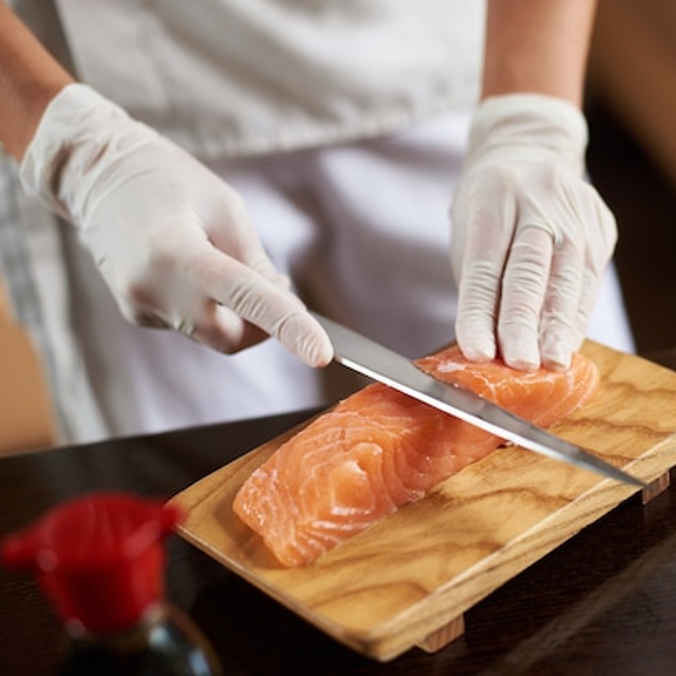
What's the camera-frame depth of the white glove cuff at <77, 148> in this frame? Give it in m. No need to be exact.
0.98
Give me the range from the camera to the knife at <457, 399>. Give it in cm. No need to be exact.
84
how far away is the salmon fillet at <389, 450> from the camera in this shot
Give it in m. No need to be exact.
0.82
